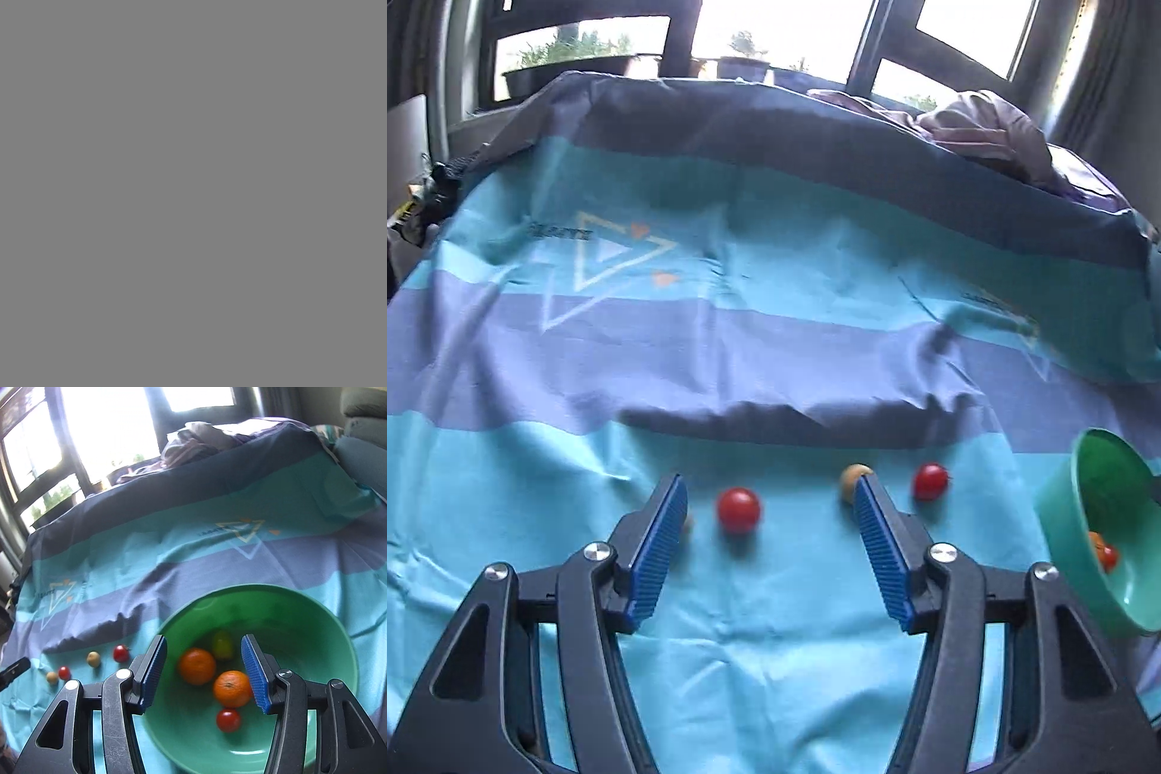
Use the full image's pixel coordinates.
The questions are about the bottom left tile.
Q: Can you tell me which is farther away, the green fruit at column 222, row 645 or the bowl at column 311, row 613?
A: Looks like the green fruit.
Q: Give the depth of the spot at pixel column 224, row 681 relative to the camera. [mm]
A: Looks like 169 mm.
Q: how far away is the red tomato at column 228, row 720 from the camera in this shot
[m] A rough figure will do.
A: Looks like 0.14 m.
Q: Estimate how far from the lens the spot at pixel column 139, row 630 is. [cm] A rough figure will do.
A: Estimated at 27 cm.
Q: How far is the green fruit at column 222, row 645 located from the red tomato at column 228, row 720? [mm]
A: Approximately 92 mm.
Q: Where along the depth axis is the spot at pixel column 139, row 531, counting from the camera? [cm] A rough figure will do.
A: The depth is 53 cm.
